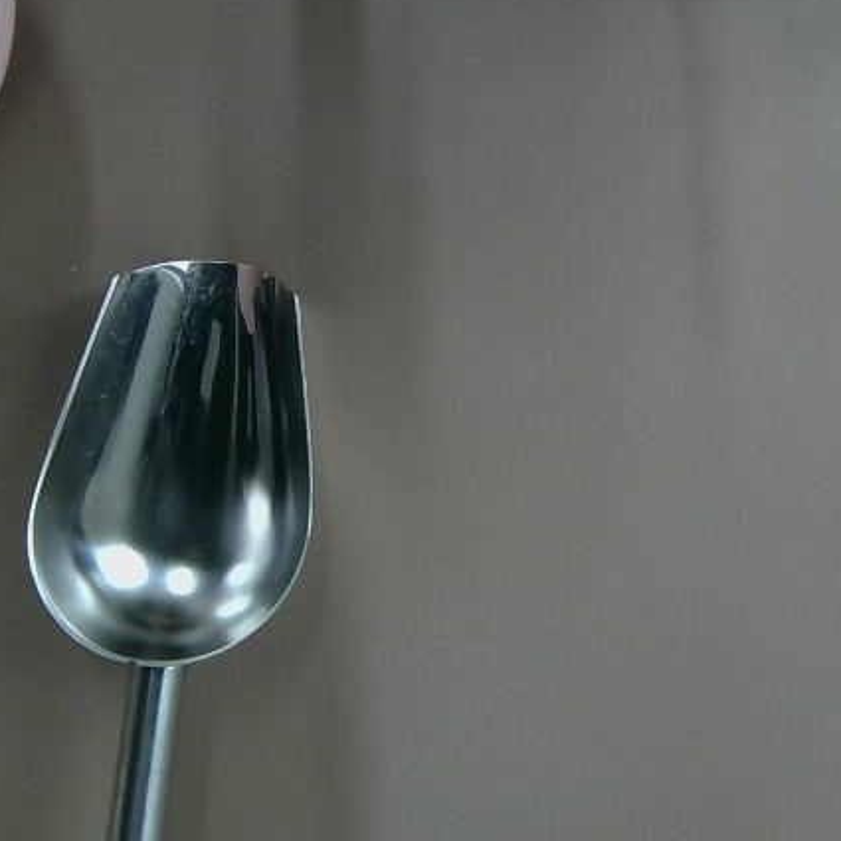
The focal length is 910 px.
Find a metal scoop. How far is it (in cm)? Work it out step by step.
Position in the image: (173, 495)
Edges: (32, 503), (288, 588)
Size in pixels = sqrt((288 - 32)^2 + (588 - 503)^2) = 270 px
Physical size: about 9.4 cm
Depth = focal length * physical size / size in pixels = 910 * 9.4 / 270 = 31.7 cm
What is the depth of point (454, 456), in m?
0.363
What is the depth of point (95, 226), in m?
0.362
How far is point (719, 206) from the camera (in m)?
0.366
